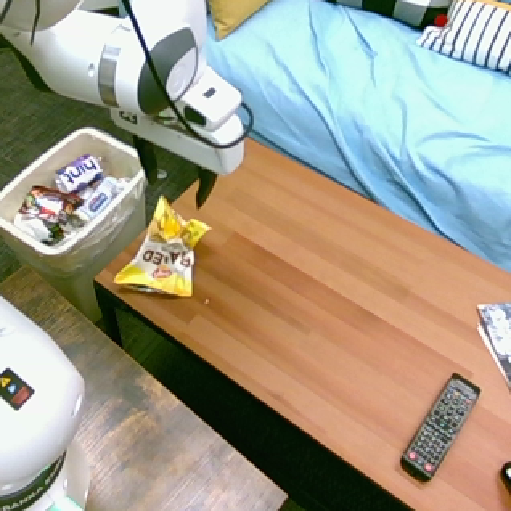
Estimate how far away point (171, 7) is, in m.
0.677
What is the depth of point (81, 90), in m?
0.680
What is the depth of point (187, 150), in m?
0.832
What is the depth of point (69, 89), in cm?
68.6
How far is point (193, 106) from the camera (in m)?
0.758
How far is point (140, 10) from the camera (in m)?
0.669
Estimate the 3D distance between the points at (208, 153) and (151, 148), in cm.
12.5
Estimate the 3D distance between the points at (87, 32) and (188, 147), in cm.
22.3
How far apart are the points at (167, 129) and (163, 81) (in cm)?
18.4
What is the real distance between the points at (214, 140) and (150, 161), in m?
0.167
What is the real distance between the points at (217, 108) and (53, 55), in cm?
20.8
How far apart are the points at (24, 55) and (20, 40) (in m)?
0.039
